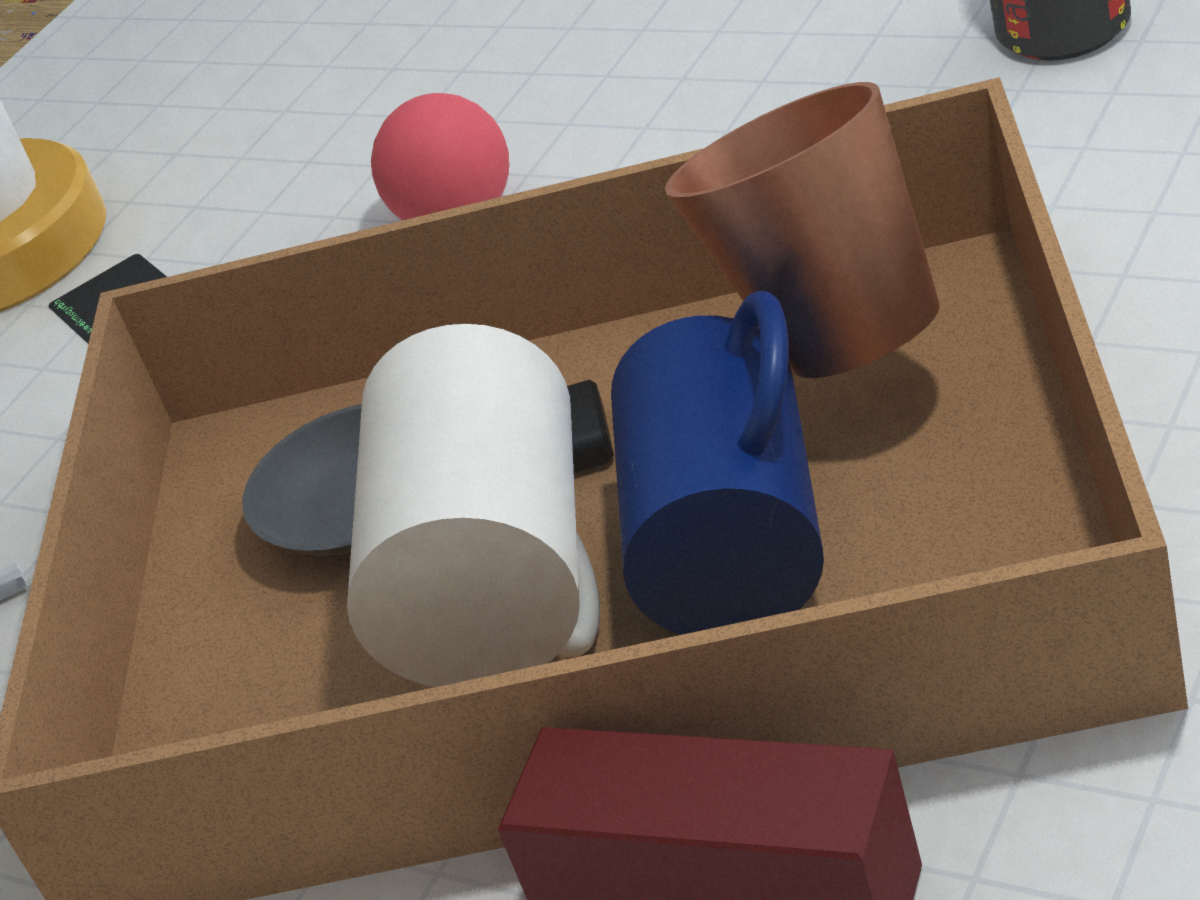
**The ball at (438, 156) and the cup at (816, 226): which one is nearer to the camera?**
The cup, I think.

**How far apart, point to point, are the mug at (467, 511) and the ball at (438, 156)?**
Looks like 344 mm.

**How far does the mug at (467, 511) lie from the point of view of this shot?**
Estimated at 759 mm.

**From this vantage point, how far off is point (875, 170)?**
The camera is 847 mm from point (875, 170).

